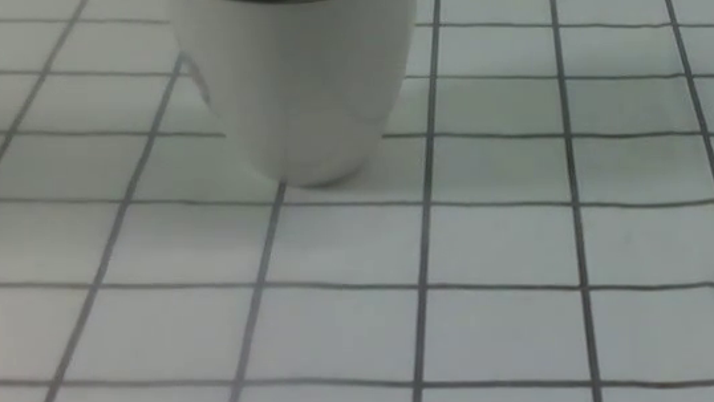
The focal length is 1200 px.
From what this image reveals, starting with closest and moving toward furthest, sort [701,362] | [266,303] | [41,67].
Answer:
[701,362]
[266,303]
[41,67]

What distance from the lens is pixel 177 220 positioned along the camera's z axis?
0.382 meters

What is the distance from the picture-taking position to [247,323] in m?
0.342

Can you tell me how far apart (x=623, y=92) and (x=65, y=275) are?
20.0cm

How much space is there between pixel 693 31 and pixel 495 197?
0.440 ft

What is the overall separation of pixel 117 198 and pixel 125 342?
68 millimetres

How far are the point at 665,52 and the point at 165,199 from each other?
0.194 m

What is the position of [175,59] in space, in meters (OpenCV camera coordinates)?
(-0.067, -0.053, 0.463)

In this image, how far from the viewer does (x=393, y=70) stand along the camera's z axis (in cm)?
37.0

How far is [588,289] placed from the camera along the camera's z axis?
13.50 inches

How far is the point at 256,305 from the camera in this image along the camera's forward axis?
34.8 centimetres

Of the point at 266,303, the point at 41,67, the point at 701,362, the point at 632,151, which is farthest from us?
the point at 41,67

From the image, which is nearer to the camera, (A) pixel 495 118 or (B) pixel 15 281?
(B) pixel 15 281

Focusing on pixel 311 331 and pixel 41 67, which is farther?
pixel 41 67

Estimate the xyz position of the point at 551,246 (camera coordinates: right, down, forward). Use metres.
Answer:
(0.059, 0.014, 0.360)

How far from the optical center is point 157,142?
1.372 feet

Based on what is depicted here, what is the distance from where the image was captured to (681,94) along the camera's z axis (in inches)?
16.71

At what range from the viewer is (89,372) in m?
0.332

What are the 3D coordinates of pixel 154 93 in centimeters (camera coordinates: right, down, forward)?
(-7.1, -3.8, 44.4)

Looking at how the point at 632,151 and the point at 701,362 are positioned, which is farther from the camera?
the point at 632,151

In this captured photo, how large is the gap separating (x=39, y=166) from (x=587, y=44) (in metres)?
0.202

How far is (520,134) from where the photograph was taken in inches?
16.13
